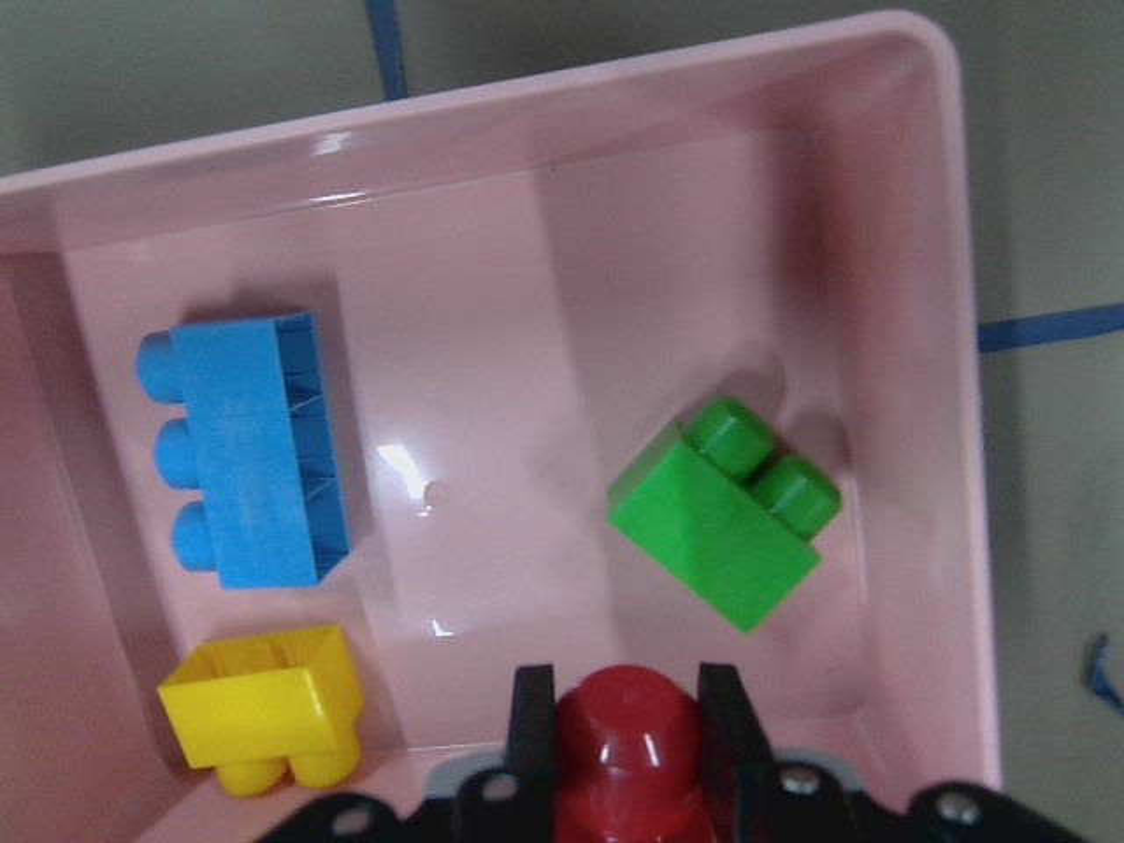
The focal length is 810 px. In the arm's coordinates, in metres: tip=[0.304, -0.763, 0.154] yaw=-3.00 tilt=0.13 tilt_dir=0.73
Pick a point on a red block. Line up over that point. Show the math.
Red block: pixel (631, 757)
Spot straight below the gripper: (627, 721)
Offset right in the picture ≈ 0.001 m
Offset up in the picture ≈ 0.008 m, after correcting for the viewing angle (in raw pixels, the point is below the landing spot)
Picture right, in the arm's axes = (cos(yaw), sin(yaw)) = (cos(-3.00), sin(-3.00)) = (-0.990, -0.141)
Picture up, in the arm's axes = (-sin(yaw), cos(yaw)) = (0.141, -0.990)
Move = offset right × picture right + offset up × picture up = 0.001 × (-0.990, -0.141) + 0.008 × (0.141, -0.990) = (0.000, -0.008) m
Goal = tip + move = (0.304, -0.763) + (0.000, -0.008) = (0.304, -0.771) m
Length of the move = √(0.000² + (-0.008)²) = 0.008 m
Lined up before the move (within 0.02 m)? 0.008 < 0.02, so yes
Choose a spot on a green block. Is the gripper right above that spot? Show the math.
Green block: pixel (720, 517)
Spot straight below the gripper: (627, 721)
Offset right in the picture ≈ 0.025 m
Offset up in the picture ≈ 0.008 m
Picture right, in the arm's axes = (cos(yaw), sin(yaw)) = (cos(-3.00), sin(-3.00)) = (-0.990, -0.141)
Picture up, in the arm's axes = (-sin(yaw), cos(yaw)) = (0.141, -0.990)
Move = offset right × picture right + offset up × picture up = 0.025 × (-0.990, -0.141) + 0.008 × (0.141, -0.990) = (-0.024, -0.011) m
Goal = tip + move = (0.304, -0.763) + (-0.024, -0.011) = (0.280, -0.774) m
Length of the move = √((-0.024)² + (-0.011)²) = 0.026 m
Lined up (within 0.02 m)? 0.026 ≥ 0.02, so no
